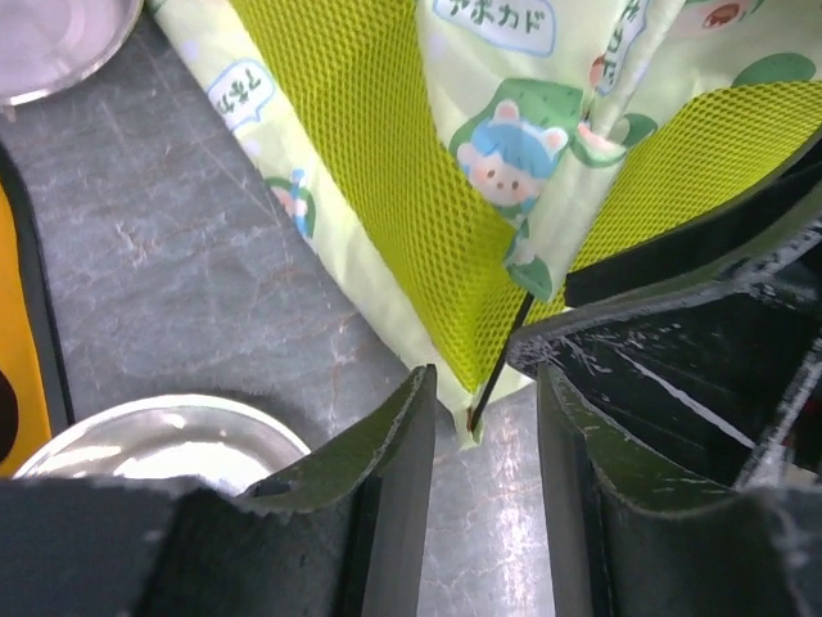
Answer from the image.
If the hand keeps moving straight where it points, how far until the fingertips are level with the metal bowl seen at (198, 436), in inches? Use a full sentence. Looking down the gripper's axis, the fingertips are behind the metal bowl seen at (198, 436) by 1.7 inches.
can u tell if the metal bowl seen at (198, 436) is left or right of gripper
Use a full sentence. With respect to the fingers, the metal bowl seen at (198, 436) is located on the left.
